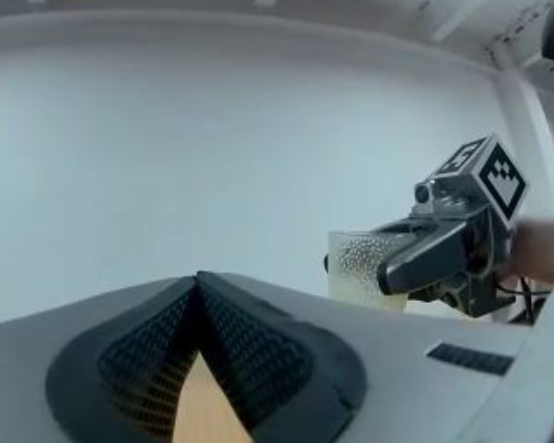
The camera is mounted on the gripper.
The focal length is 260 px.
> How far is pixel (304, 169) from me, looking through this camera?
Somewhere near 51.2 in.
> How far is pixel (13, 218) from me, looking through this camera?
Somewhere near 33.7 in.
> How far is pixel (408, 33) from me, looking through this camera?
Somewhere near 58.2 in.
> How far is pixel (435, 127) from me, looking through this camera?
Somewhere near 62.6 in.
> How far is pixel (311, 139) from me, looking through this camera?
Somewhere near 51.9 in.
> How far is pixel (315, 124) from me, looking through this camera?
Somewhere near 52.2 in.
